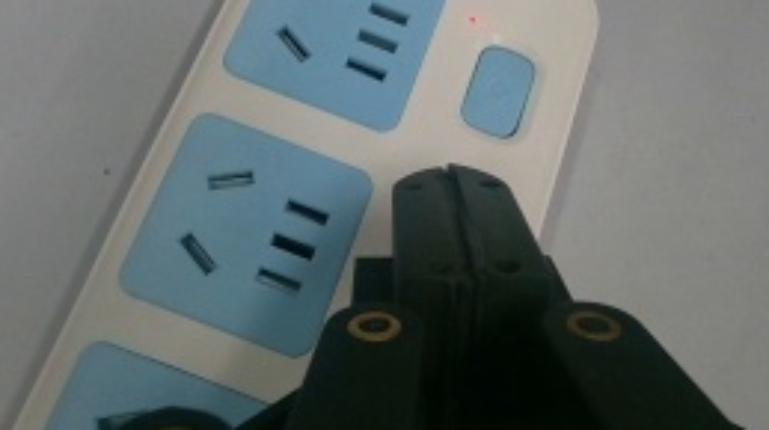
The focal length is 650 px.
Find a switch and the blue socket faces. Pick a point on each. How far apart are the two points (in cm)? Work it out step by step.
Switch: pixel (500, 90), depth: about 12.4 cm
Blue socket faces: pixel (336, 31), depth: about 12.4 cm
Offset across the image: about 3.3 cm
Depth offset = 12.4 - 12.4 = 0.0 cm
Total distance = sqrt(offset across the image^2 + depth offset^2) = sqrt(3.3^2 + 0.0^2) = 3.3 cm
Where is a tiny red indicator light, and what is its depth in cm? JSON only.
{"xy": [497, 37], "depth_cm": 12.7}
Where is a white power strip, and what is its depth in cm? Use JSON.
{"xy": [203, 167], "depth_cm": 11.4}
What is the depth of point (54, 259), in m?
0.136
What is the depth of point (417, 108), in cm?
12.1
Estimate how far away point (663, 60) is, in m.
0.164
